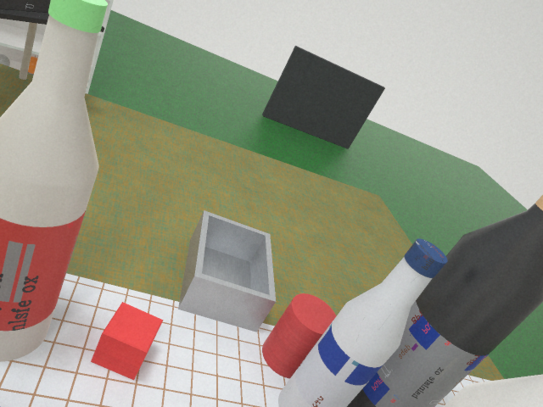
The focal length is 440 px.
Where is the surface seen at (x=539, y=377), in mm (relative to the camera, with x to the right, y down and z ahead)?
(127, 83, 210)

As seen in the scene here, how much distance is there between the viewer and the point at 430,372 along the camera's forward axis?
43.0 cm

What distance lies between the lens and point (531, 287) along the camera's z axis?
379 millimetres

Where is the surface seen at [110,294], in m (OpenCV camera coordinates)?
(-0.175, 0.100, 0.483)

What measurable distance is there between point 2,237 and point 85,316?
0.547ft

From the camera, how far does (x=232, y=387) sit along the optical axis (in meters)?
0.456

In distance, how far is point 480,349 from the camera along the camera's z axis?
411 mm

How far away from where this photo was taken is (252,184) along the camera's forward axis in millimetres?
856

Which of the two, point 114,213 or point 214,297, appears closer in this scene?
point 214,297

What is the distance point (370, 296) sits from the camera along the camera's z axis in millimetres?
394

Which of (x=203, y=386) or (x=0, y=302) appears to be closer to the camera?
(x=0, y=302)

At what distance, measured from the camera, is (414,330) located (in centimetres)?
43.6

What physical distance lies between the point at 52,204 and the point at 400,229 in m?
0.835

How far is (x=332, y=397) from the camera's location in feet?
1.371

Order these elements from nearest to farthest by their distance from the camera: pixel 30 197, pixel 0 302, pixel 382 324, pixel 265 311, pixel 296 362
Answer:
pixel 30 197, pixel 0 302, pixel 382 324, pixel 296 362, pixel 265 311

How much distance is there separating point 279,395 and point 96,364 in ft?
0.624

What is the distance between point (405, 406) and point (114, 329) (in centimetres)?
29.9
